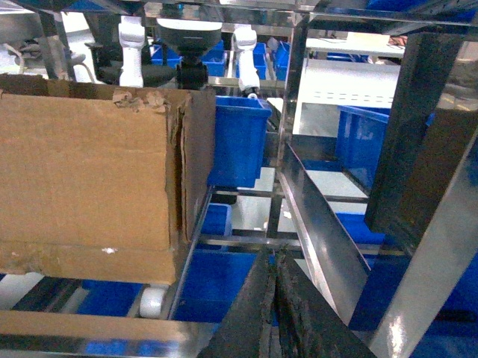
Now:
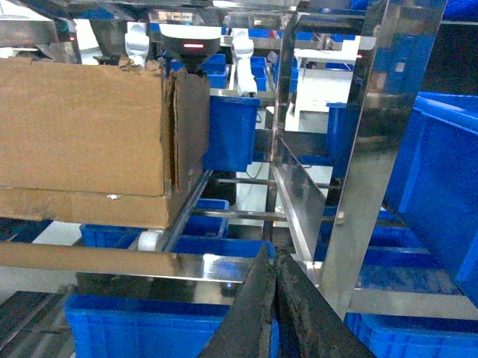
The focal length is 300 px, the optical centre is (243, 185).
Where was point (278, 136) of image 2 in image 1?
[285, 140]
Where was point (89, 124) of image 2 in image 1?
[77, 170]
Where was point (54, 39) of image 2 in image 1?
[40, 33]
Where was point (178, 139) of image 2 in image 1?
[186, 184]
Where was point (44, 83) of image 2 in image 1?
[20, 122]
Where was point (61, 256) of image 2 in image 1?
[48, 329]
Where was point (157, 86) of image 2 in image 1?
[161, 126]
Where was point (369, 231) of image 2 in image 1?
[426, 318]
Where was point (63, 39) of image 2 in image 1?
[49, 33]
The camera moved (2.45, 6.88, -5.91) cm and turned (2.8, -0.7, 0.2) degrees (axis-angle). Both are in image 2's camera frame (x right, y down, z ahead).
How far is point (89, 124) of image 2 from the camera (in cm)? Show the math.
Match in image 1: (77, 170)
Lens distortion: small
Without the rotation = (77, 170) rotated by (-2.8, 0.7, -0.2) degrees = (82, 185)
Parallax in y = 185 - 124 = 61 px
Pixels from centre = 185 - 185 = 0 px
Depth = (focal length × move down - pixels from centre × move ahead) / parallax = (300 × 6.88 - 0 × (-5.91)) / 61 = (2064 - 0) / 61 = 2064 / 61 = 33.8 cm
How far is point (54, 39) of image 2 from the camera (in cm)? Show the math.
Match in image 1: (40, 33)
Lens distortion: small
Without the rotation = (40, 33) rotated by (-2.8, 0.7, -0.2) degrees = (49, 53)
Parallax in y = 53 - 39 = 14 px
Pixels from centre = 53 - 185 = -132 px
Depth = (focal length × move down - pixels from centre × move ahead) / parallax = (300 × 6.88 - (-132) × (-5.91)) / 14 = (2064 - 780.12) / 14 = 1283.88 / 14 = 91.7 cm
